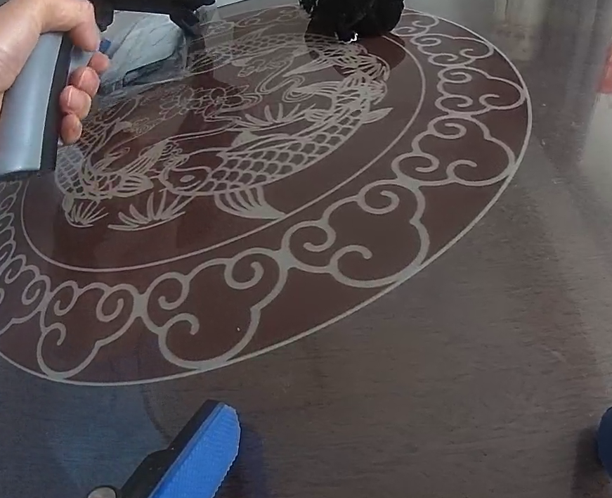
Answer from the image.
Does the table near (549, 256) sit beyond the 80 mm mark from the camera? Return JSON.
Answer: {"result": true}
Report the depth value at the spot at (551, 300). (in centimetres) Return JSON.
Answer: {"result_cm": 11.9}
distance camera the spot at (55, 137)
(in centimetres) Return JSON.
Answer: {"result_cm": 19.5}
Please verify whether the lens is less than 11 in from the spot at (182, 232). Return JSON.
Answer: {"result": true}
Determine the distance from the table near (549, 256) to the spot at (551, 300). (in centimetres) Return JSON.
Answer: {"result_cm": 1.8}
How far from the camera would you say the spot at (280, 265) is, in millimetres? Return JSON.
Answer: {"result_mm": 151}
